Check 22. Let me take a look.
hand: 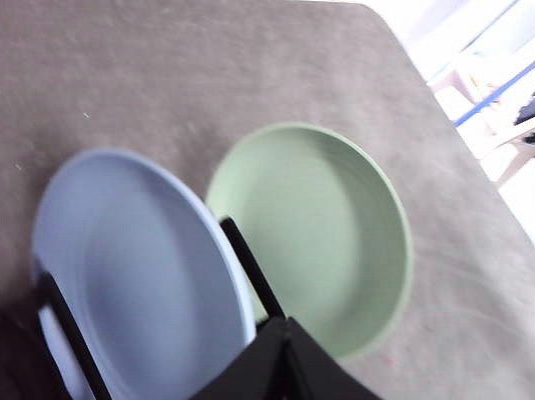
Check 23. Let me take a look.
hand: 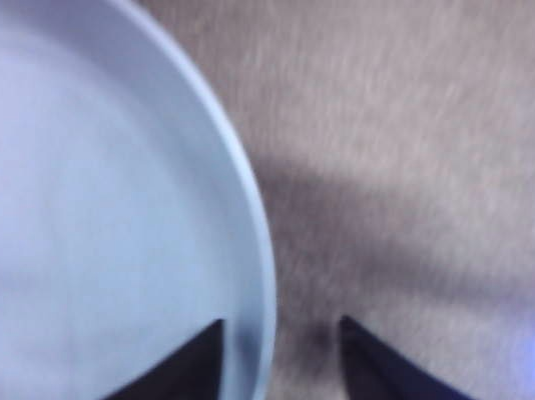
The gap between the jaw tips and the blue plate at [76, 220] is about 3.2 inches.
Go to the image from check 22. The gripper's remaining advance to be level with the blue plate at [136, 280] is 6.6 inches.
